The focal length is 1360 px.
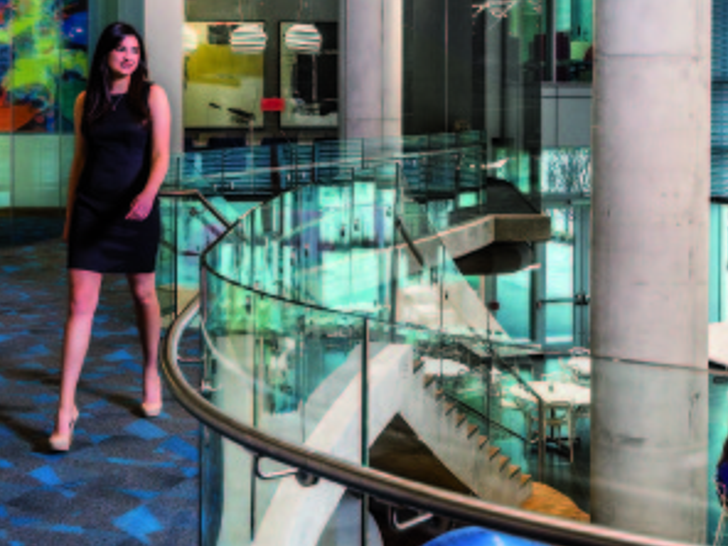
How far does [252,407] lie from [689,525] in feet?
13.9

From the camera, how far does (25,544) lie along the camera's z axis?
16.1 feet

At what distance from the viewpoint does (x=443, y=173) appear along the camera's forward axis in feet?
48.5

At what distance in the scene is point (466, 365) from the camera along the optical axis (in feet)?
29.6

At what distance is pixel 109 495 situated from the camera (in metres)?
5.51

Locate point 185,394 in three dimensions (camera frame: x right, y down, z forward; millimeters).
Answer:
(-441, 301, 3342)

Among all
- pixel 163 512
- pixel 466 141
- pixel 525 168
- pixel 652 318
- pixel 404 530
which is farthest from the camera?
pixel 525 168

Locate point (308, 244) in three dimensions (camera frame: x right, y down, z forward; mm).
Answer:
(-367, -185, 8960)

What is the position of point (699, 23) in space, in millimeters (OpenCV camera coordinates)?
(2012, -1506, 8483)

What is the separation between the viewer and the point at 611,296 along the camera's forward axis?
857cm

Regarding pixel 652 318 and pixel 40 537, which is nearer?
pixel 40 537

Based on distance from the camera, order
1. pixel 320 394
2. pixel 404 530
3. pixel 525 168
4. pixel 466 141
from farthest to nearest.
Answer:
pixel 525 168, pixel 466 141, pixel 320 394, pixel 404 530

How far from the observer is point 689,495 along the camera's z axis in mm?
7819

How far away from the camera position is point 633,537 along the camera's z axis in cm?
214

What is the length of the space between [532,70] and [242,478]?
2207 centimetres

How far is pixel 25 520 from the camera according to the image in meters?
5.18

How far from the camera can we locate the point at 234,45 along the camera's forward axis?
20.5m

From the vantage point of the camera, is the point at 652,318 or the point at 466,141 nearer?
the point at 652,318

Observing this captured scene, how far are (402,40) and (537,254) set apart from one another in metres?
6.00

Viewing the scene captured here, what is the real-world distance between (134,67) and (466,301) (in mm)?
6693

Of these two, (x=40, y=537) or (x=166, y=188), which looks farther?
(x=166, y=188)

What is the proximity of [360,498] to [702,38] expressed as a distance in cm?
627

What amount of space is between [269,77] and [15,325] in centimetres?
1182
